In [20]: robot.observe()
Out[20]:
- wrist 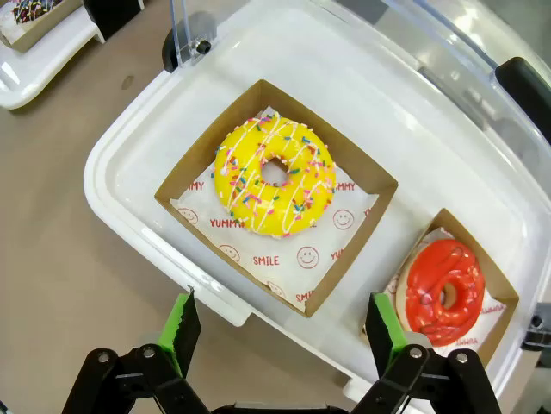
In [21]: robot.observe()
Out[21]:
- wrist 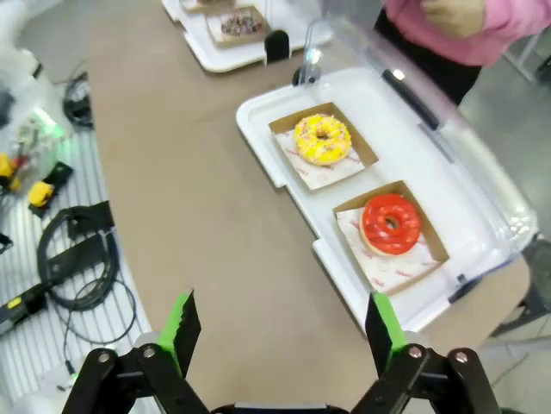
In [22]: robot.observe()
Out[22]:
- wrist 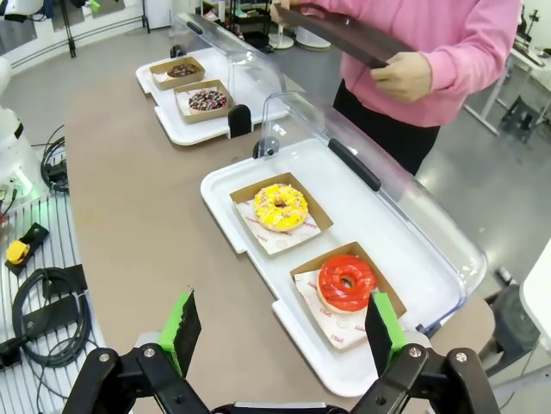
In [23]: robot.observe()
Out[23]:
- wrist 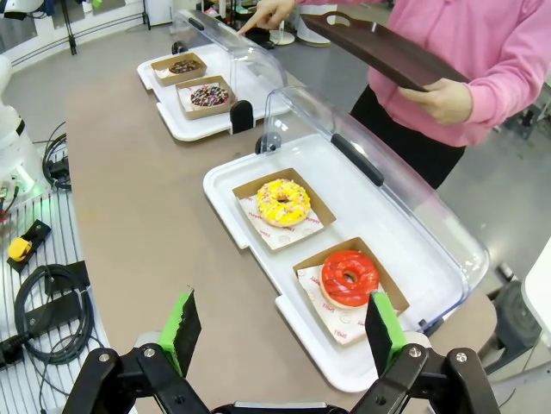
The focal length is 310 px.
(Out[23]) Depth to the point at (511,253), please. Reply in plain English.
Maybe 163.9cm.
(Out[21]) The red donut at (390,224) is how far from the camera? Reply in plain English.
It's about 43.7cm away.
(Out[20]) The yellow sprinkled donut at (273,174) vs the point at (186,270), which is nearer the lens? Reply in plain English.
Looks like the point at (186,270).
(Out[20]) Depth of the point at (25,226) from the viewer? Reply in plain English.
It's 22.4cm away.
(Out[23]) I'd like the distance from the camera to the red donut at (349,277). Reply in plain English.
About 46.1cm.
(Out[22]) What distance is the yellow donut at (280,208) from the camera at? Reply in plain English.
55.4cm or so.
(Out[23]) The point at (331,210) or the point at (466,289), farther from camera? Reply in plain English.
The point at (331,210) is the more distant one.
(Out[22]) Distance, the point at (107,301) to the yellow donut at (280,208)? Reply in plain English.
Approximately 33.6cm.
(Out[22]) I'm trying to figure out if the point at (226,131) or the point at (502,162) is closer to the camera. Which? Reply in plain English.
The point at (226,131) sits closer.
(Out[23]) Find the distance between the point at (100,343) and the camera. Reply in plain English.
Estimated at 51.9cm.
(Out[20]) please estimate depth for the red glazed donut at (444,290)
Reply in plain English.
Around 23.8cm.
